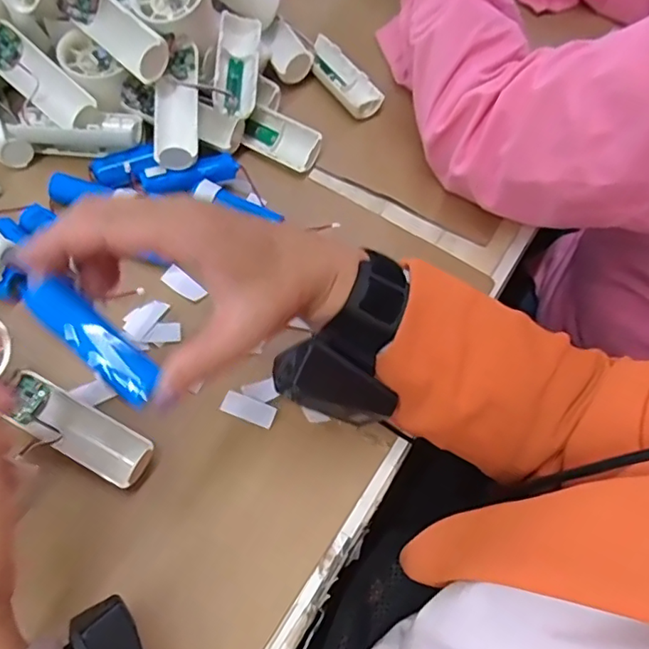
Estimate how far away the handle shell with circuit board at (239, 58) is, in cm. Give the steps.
Opposite edges: (241, 16), (232, 116)
True size ~ 8.0 cm
Size in pixels = sqrt((241 - 232)**2 + (116 - 16)**2) = 100 px
Focal length ~ 550 px
Distance = focal length * true size / size in pixels = 550 * 8.0 / 100 = 44.0 cm
